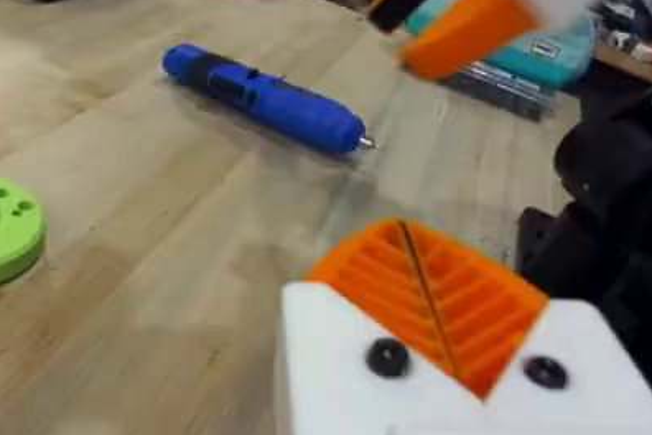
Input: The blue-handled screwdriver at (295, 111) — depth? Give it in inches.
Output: About 21.4 in
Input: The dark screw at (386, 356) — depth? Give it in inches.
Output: About 4.3 in
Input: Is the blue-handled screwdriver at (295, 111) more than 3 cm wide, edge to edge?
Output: Yes
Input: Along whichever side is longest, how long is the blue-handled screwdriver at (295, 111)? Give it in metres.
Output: About 0.222 m
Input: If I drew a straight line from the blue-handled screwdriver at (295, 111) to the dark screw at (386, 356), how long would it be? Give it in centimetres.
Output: About 45.0 cm
